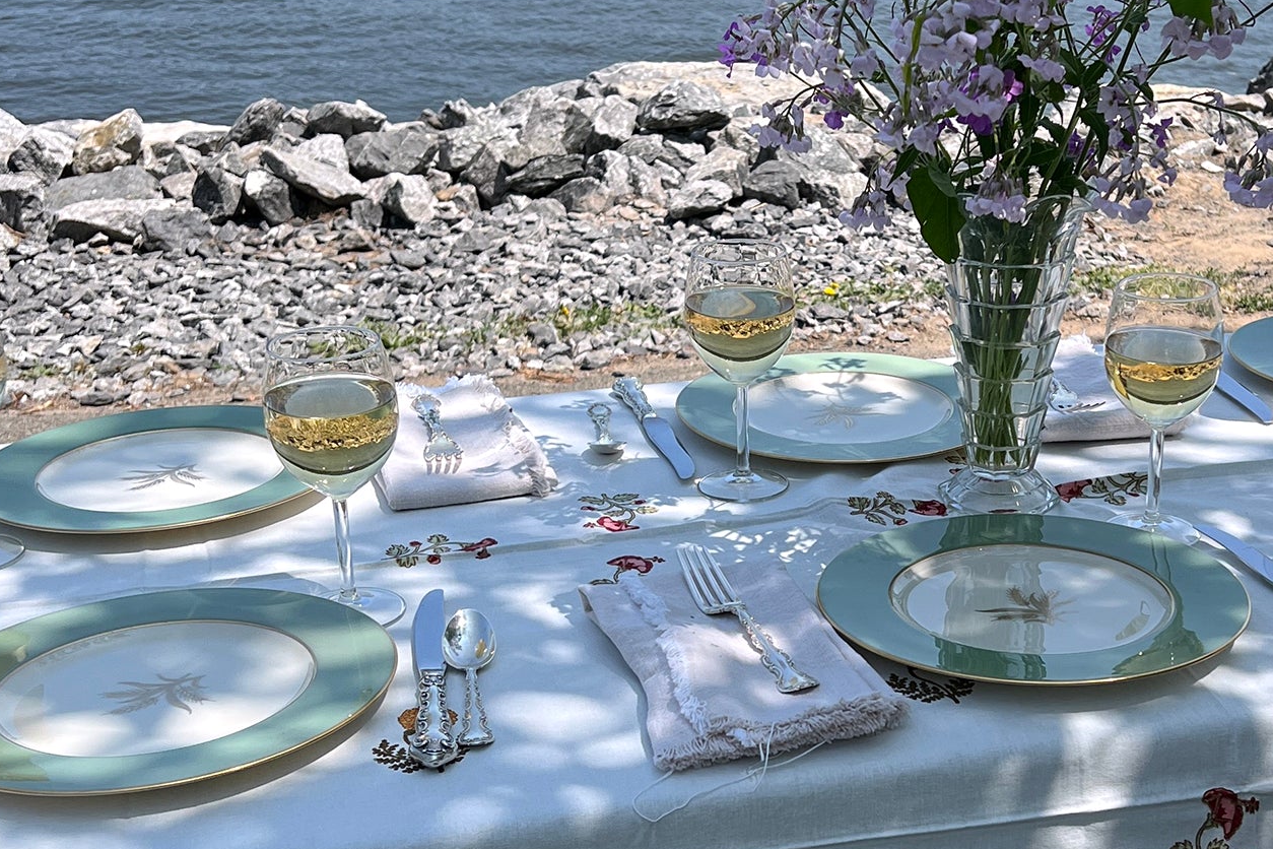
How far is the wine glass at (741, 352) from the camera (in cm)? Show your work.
Endpoints: (738, 242), (738, 502)
True span ≈ 27.9 cm
Span in the image = 502 - 242 = 260 px
Focal length ≈ 1870 px
Distance from the camera = focal length · true span / span in the image = 1870 · 27.9 / 260 = 200.7 cm
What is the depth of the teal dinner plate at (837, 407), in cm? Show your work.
Endpoints: (676, 407), (960, 407)
True span ≈ 36.8 cm
Span in the image = 960 - 676 = 284 px
Distance from the camera = focal length · true span / span in the image = 1870 · 36.8 / 284 = 242.3 cm
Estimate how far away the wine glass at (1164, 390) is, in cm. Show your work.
Endpoints: (1175, 273), (1141, 527)
True span ≈ 26.1 cm
Span in the image = √((1175 - 1141)² + (527 - 273)²) = 256 px
Distance from the camera = focal length · true span / span in the image = 1870 · 26.1 / 256 = 190.7 cm
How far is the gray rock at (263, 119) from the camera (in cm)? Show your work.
Endpoints: (229, 129), (306, 120)
True span ≈ 36.4 cm
Span in the image = √((306 - 229)² + (129 - 120)²) = 78 px
Distance from the camera = focal length · true span / span in the image = 1870 · 36.4 / 78 = 872.7 cm
